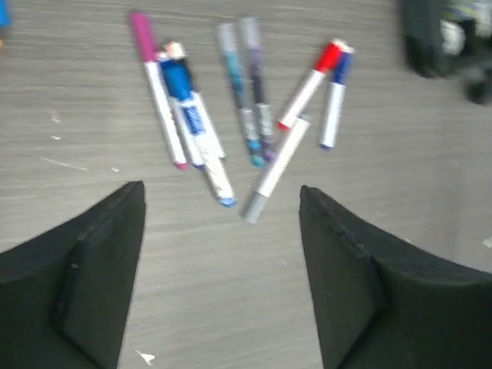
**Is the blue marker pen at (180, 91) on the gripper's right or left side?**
The answer is left.

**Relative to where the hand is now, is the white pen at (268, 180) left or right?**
Right, judging by the image.

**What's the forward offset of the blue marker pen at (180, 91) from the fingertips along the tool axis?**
17.6 centimeters.

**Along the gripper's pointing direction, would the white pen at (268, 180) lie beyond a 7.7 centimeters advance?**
Yes.

